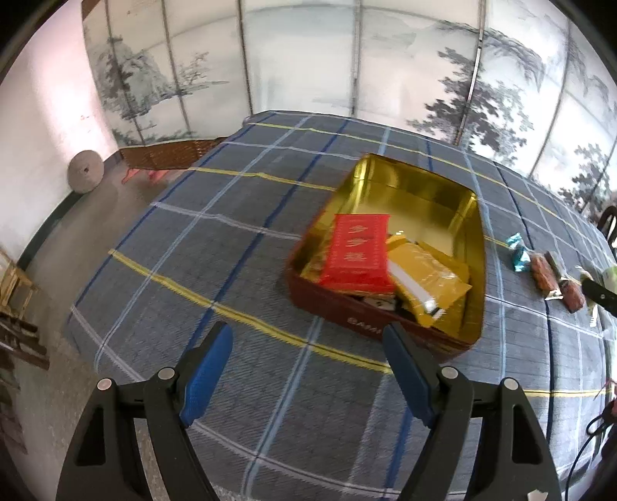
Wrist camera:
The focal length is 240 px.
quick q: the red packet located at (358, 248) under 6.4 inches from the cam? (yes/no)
no

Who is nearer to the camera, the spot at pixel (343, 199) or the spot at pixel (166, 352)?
the spot at pixel (166, 352)

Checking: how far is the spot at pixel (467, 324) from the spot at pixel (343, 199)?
8.1 inches

